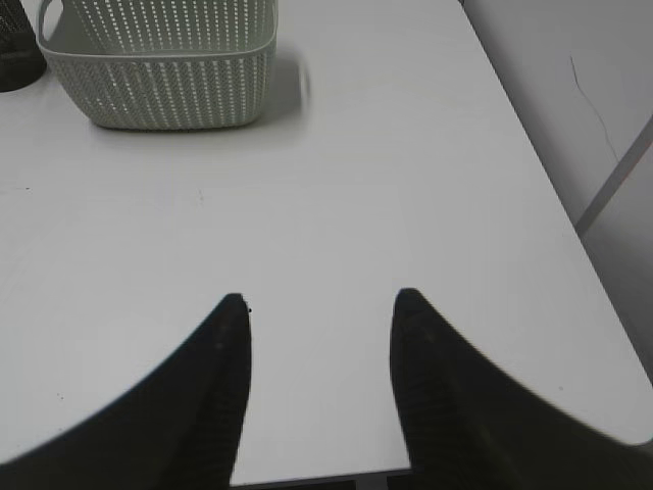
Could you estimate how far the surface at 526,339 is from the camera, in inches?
14.4

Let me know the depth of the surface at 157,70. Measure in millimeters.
423

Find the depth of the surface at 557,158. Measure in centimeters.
50.5

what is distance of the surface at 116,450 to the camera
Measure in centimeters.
6.3

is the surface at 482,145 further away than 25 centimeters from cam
yes

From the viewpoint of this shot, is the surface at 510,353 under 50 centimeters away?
yes

